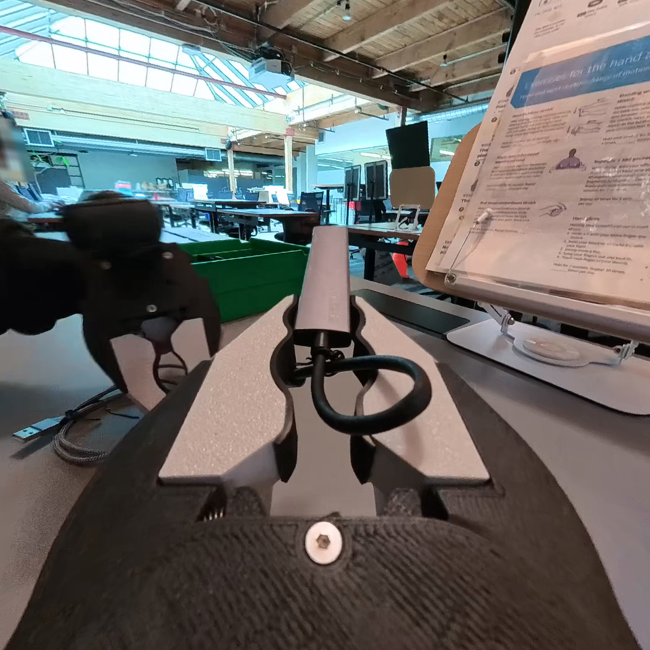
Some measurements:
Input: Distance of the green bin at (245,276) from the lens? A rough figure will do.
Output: 49 cm
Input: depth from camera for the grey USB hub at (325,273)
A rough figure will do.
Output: 14 cm
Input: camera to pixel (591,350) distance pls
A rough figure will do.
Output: 42 cm
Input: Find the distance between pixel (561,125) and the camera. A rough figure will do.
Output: 34 cm
